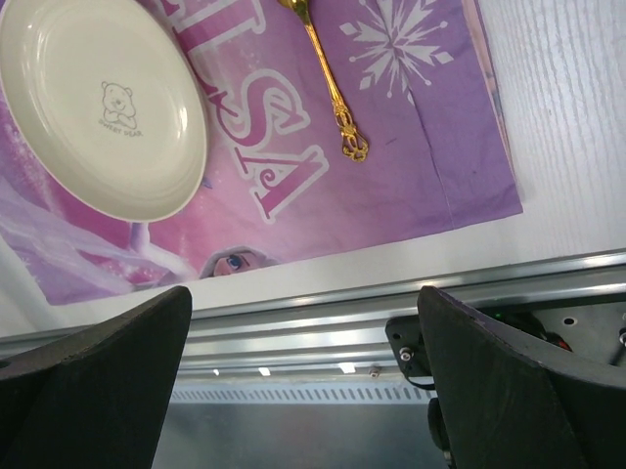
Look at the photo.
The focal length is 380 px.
| the spoon separation from fingertips | 168 mm |
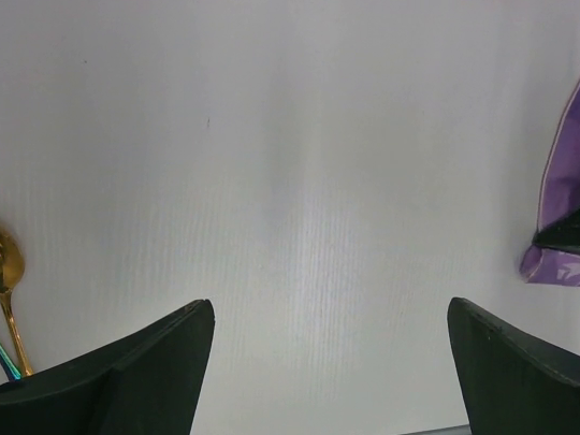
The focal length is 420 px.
| the gold spoon separation from fingertips | 236 mm |
